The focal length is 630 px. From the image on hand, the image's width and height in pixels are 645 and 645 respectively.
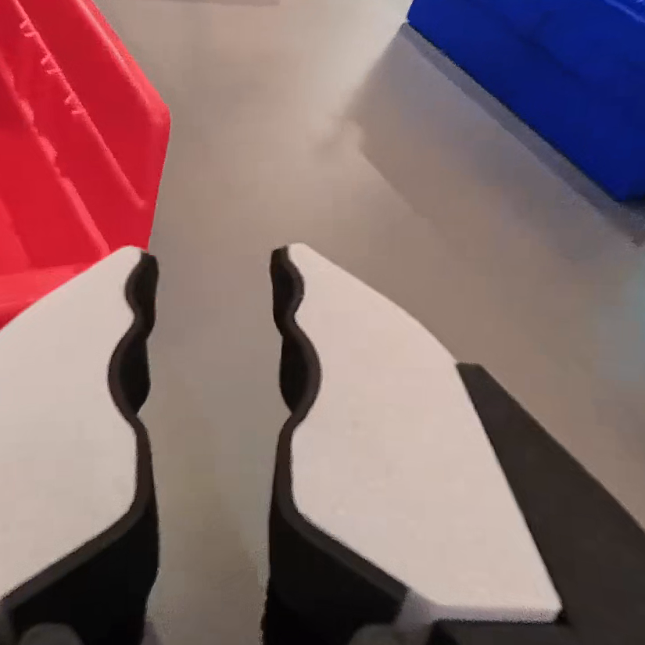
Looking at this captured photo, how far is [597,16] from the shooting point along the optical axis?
0.472 meters

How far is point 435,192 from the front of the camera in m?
0.406

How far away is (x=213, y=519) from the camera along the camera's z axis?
0.665 ft

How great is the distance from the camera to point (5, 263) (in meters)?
0.226

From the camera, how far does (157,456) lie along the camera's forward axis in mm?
208

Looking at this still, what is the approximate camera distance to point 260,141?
36.5cm

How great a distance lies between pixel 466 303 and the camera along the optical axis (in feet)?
1.117

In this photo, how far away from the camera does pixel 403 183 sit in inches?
15.72

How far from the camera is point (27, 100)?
0.703ft
